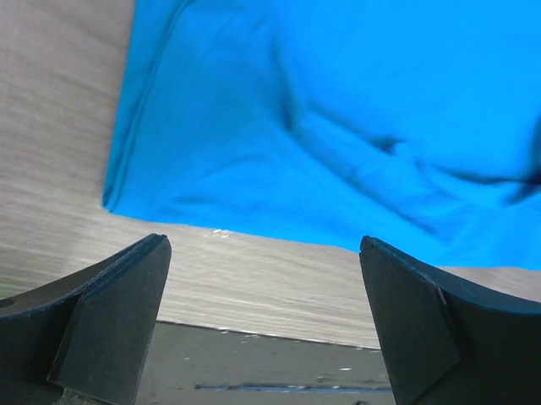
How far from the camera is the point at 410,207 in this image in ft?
0.93

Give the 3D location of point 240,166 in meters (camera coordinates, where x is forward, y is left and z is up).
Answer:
(0.212, 0.020, 0.024)

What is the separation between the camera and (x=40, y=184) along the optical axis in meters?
0.17

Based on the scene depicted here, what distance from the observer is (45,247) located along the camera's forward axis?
0.19 metres

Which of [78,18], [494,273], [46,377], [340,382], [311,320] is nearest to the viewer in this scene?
[46,377]

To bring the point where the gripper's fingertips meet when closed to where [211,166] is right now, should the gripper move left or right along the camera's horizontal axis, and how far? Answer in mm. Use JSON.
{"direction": "left", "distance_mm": 33}

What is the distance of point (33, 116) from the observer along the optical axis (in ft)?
0.53

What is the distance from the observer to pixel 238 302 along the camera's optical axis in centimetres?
26.0

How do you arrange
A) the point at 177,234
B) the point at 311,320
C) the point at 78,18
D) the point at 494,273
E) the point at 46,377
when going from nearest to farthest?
the point at 46,377
the point at 78,18
the point at 177,234
the point at 311,320
the point at 494,273

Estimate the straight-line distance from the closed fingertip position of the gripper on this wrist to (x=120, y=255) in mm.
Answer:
60

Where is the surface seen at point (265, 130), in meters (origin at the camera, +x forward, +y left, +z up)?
(0.207, 0.004, 0.046)

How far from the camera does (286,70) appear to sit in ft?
0.65

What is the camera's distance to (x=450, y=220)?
0.31 metres

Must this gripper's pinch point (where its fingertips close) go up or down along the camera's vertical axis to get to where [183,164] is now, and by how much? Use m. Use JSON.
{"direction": "up", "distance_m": 0.042}

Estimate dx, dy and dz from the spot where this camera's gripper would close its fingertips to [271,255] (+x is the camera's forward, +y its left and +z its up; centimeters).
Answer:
(10.4, -0.4, -2.1)

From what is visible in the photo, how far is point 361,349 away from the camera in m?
0.35

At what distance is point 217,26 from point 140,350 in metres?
0.16

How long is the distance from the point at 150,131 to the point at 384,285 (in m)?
0.14

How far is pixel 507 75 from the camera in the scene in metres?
0.27

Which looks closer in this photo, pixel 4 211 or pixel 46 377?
pixel 46 377

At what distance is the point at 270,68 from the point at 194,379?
24.9 centimetres

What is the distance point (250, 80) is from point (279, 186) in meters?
0.07

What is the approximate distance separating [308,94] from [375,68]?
51 mm

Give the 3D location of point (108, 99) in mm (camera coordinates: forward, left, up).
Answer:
(170, 84, 55)

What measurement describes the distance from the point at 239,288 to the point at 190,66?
16.1 cm

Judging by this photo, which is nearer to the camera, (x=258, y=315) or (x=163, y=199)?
(x=163, y=199)

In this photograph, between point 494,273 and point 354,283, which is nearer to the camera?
point 354,283
